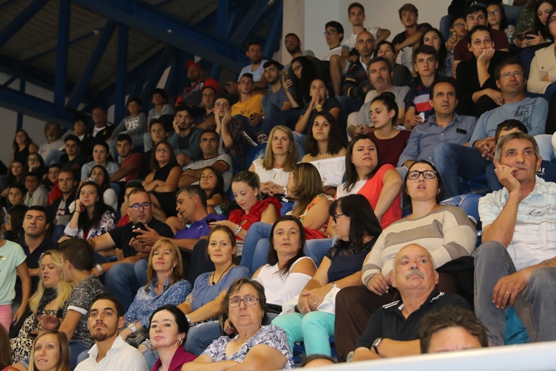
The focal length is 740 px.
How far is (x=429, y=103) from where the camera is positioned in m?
5.33

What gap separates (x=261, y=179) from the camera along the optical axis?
516 centimetres

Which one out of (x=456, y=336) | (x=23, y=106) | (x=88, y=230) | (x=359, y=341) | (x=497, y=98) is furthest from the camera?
(x=23, y=106)

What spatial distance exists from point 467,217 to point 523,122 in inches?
53.1

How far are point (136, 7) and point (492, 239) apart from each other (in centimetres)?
558

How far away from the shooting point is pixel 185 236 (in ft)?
16.0

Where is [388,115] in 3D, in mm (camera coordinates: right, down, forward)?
(719, -450, 4793)

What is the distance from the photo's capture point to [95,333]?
3.73 m

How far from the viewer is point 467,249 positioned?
2994 mm

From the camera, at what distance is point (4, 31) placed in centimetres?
1073

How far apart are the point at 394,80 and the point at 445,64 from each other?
419mm

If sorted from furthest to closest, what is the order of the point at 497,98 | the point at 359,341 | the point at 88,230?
the point at 88,230
the point at 497,98
the point at 359,341

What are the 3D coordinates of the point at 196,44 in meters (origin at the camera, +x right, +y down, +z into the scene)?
(-0.86, -1.48, 7.79)

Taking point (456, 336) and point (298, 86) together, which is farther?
point (298, 86)

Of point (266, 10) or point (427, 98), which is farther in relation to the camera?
point (266, 10)

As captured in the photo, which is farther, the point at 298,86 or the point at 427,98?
the point at 298,86

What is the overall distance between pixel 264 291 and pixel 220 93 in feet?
12.7

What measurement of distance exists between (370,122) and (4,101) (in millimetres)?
6466

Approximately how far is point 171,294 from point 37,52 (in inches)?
385

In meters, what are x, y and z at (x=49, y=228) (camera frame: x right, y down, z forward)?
(-1.73, 0.32, 5.58)

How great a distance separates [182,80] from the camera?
11.6m

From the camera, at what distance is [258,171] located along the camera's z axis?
5.23 m

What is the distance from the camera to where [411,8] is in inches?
268
